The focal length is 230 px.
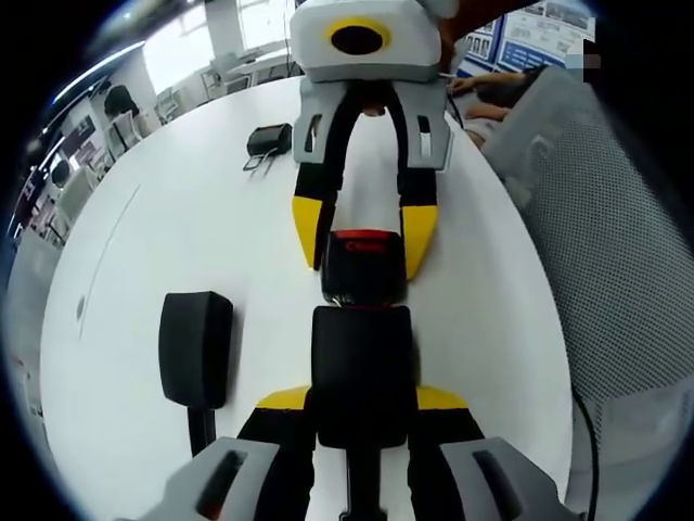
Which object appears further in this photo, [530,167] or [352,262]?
[530,167]

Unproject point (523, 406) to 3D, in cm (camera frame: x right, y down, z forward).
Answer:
(11.1, 8.6, 10.8)

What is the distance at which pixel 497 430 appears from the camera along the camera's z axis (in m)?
0.103

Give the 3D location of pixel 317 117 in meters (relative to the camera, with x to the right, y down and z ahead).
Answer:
(-0.027, -0.103, 0.119)

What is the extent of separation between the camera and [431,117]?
10.6cm

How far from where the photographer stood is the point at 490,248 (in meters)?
0.164

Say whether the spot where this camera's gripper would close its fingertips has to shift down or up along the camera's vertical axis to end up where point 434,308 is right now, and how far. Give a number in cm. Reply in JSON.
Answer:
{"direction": "up", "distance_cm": 3.9}

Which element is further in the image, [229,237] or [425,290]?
[229,237]

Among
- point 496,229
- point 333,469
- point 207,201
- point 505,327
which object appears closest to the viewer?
point 333,469

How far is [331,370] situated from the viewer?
3.85 inches

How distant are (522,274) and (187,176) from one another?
0.404 m

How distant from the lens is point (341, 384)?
3.75 inches

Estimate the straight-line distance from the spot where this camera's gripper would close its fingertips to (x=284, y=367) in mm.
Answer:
50

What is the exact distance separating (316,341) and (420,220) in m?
0.087

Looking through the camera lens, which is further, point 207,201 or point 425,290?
point 207,201

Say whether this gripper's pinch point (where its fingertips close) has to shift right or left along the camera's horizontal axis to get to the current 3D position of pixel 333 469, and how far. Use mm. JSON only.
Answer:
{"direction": "left", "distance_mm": 18}

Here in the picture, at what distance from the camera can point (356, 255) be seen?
0.130 m

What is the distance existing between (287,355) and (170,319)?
83 millimetres

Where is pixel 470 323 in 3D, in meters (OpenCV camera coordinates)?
(0.073, 0.030, 0.137)

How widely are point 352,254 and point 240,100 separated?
56.1 centimetres

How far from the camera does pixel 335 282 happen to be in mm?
129

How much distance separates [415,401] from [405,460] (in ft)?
0.173

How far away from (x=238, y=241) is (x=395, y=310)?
14.2cm

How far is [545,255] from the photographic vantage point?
0.175m

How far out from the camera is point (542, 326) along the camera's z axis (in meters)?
0.133

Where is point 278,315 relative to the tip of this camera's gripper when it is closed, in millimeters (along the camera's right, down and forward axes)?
(-56, -35, 27)

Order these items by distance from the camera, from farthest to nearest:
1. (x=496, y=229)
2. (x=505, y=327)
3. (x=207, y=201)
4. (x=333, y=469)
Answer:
1. (x=207, y=201)
2. (x=496, y=229)
3. (x=505, y=327)
4. (x=333, y=469)
